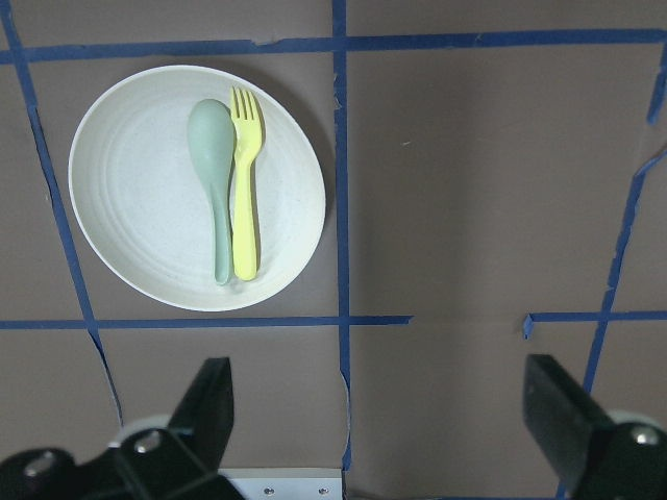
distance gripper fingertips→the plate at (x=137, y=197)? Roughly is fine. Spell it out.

three hundred ten millimetres

